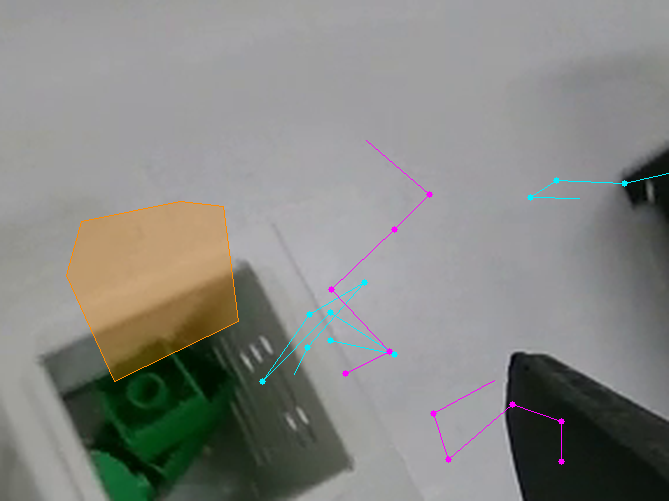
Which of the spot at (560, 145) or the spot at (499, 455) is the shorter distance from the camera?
spot at (499, 455)
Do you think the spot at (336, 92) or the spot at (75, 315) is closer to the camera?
spot at (75, 315)
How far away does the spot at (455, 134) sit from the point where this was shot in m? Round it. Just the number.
0.51
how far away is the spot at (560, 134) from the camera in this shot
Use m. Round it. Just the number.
0.54
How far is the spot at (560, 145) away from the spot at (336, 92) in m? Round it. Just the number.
0.14
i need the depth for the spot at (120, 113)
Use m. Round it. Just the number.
0.45
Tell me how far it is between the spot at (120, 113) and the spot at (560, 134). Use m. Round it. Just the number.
0.25
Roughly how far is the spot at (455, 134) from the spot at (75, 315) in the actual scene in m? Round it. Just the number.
0.29
